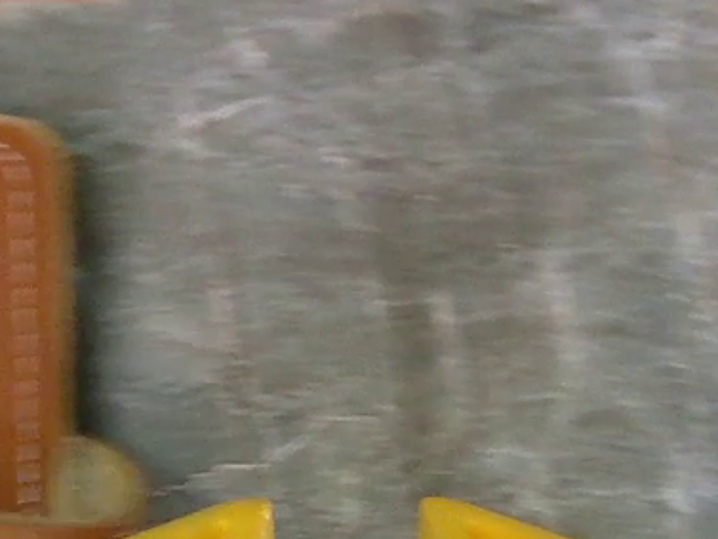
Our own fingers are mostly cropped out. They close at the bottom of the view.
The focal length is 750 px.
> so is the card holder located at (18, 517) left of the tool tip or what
yes
